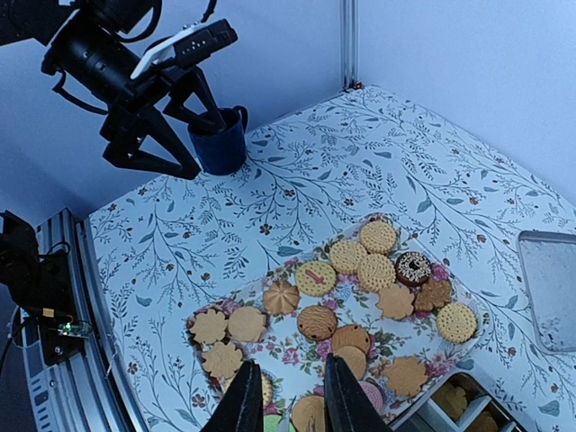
Prompt: Express the dark mug's location in a fingertip-centered frame whose axes match the camera (x right, y up, z forward). Units: mm.
Response: (-109, 150, 378)

